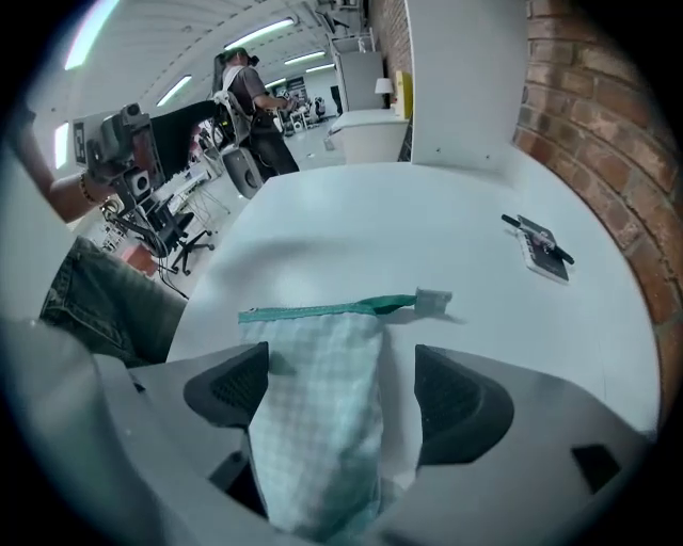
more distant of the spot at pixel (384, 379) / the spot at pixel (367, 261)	spot at pixel (367, 261)
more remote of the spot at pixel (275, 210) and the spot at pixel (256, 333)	spot at pixel (275, 210)
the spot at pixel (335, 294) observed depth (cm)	15.9
